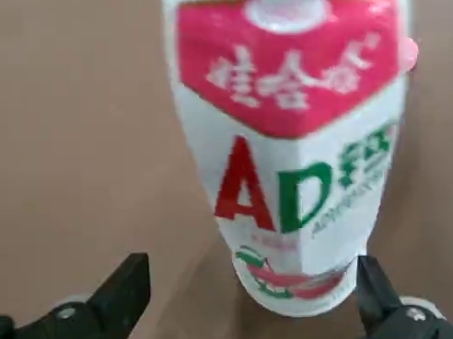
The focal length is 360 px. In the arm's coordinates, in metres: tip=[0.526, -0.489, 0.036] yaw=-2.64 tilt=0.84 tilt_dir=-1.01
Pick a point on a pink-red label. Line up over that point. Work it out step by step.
Pink-red label: pixel (285, 57)
Spot straight below the gripper: (255, 260)
Offset right in the image ≈ 0.020 m
Offset up in the image ≈ -0.003 m
Image right, in the arm's axes = (cos(yaw), sin(yaw)) = (cos(-2.64), sin(-2.64)) = (-0.877, -0.481)
Image up, in the arm's axes = (-sin(yaw), cos(yaw)) = (0.481, -0.877)
Move = offset right · image right + offset up · image up = 0.020 · (-0.877, -0.481) + (-0.003) · (0.481, -0.877) = (-0.019, -0.007) m
Target = tip + move = (0.526, -0.489) + (-0.019, -0.007) = (0.507, -0.496) m
Distance to move = √((-0.019)² + (-0.007)²) = 0.02025 m
Lined up to begin with (within 0.02 m)? 0.02025 ≥ 0.02, so no
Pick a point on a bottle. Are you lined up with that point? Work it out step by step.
Bottle: pixel (287, 10)
Spot straight below the gripper: (255, 260)
Offset right in the image ≈ 0.020 m
Offset up in the image ≈ 0.001 m
Image right, in the arm's axes = (cos(yaw), sin(yaw)) = (cos(-2.64), sin(-2.64)) = (-0.877, -0.481)
Image up, in the arm's axes = (-sin(yaw), cos(yaw)) = (0.481, -0.877)
Move = offset right · image right + offset up · image up = 0.020 · (-0.877, -0.481) + 0.001 · (0.481, -0.877) = (-0.017, -0.010) m
Target = tip + move = (0.526, -0.489) + (-0.017, -0.010) = (0.509, -0.499) m
Distance to move = √((-0.017)² + (-0.010)²) = 0.01972 m
Lined up (within 0.02 m)? 0.01972 < 0.02, so yes
